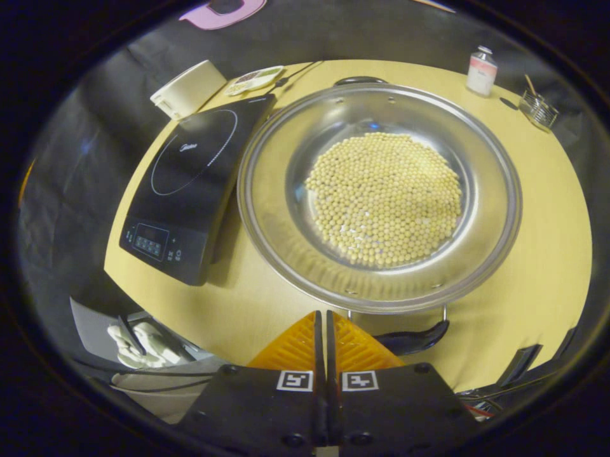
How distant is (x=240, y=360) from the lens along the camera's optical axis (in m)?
0.22

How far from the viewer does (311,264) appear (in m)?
0.19

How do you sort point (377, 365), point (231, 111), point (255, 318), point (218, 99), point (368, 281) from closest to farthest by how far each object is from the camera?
point (377, 365)
point (368, 281)
point (255, 318)
point (231, 111)
point (218, 99)

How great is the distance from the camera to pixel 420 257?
19.7 cm

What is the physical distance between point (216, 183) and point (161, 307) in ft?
0.92

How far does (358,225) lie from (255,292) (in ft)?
0.53

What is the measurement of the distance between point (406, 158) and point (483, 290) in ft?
0.73

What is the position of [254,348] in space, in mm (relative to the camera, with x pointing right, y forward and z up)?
(-71, 221, -178)

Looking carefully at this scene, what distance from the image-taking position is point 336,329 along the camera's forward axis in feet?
0.36

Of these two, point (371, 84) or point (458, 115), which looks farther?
point (371, 84)

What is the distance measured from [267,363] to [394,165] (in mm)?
269

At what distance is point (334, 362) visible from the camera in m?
0.08

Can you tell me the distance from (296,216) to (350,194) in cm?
7.3

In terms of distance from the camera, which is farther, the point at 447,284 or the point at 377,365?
the point at 447,284

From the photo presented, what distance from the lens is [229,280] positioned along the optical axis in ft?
0.86

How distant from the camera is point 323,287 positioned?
0.15m

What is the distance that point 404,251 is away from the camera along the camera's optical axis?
0.674 ft

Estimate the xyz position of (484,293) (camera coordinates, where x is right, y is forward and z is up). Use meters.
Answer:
(0.214, 0.162, -0.089)

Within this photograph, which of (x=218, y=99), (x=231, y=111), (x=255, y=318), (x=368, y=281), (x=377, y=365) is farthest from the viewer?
(x=218, y=99)

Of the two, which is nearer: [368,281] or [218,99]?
[368,281]

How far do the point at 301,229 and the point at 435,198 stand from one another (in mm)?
171

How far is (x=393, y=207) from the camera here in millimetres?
226

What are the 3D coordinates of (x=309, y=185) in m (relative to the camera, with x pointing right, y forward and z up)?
(0.006, 0.263, 0.064)
